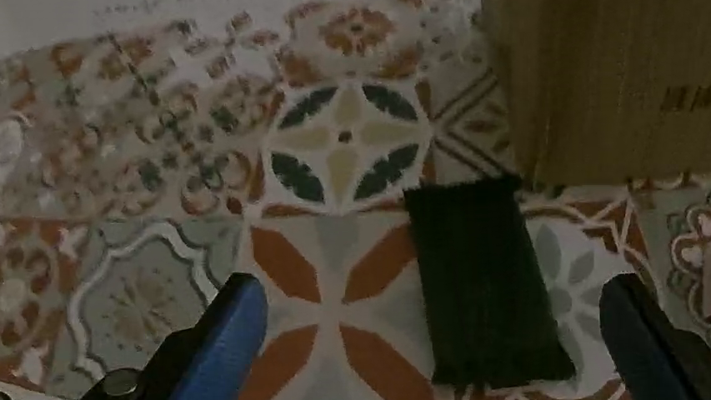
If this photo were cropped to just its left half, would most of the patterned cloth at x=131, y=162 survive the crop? Yes
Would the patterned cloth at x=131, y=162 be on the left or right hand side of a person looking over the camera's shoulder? Left
